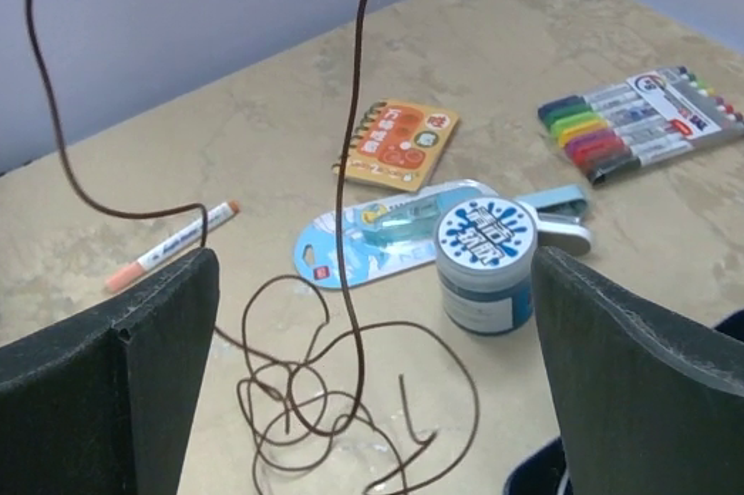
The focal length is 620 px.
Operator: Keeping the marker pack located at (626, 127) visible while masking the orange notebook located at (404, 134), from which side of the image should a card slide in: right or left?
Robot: Left
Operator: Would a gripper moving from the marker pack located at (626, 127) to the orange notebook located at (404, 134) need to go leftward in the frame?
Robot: Yes
